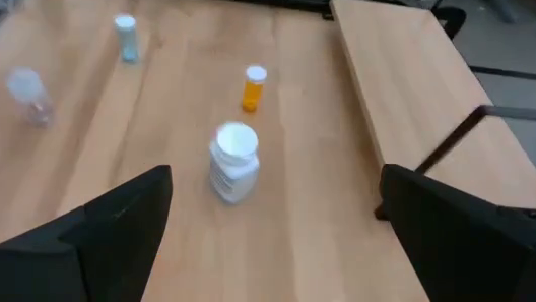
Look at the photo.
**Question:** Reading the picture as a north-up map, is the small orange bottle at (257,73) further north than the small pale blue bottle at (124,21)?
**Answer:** No

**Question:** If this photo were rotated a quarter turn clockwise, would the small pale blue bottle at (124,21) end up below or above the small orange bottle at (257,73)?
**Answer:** Above

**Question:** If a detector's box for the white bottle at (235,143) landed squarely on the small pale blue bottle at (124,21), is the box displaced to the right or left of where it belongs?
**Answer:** Left

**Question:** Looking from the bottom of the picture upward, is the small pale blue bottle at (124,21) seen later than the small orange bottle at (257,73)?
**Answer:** Yes

